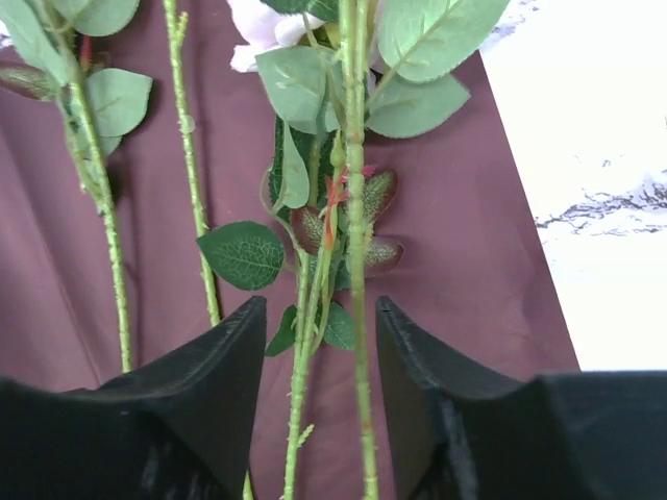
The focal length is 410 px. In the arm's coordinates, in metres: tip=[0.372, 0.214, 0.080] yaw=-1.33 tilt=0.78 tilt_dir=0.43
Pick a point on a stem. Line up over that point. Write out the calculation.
Stem: pixel (352, 18)
Going straight down, the gripper lands at: (341, 282)
Gap right in the image ~ 0.010 m
Gap up in the image ~ 0.105 m
Image right, in the arm's axes = (cos(yaw), sin(yaw)) = (cos(-1.33), sin(-1.33)) = (0.238, -0.971)
Image up, in the arm's axes = (-sin(yaw), cos(yaw)) = (0.971, 0.238)
Move = gap right * image right + gap up * image up = 0.010 * (0.238, -0.971) + 0.105 * (0.971, 0.238) = (0.104, 0.015) m
Target = tip + move = (0.372, 0.214) + (0.104, 0.015) = (0.476, 0.229) m
Distance to move = sqrt(0.104**2 + 0.015**2) = 0.105 m
Lined up before the move (within 0.02 m)? 0.105 >= 0.02, so no
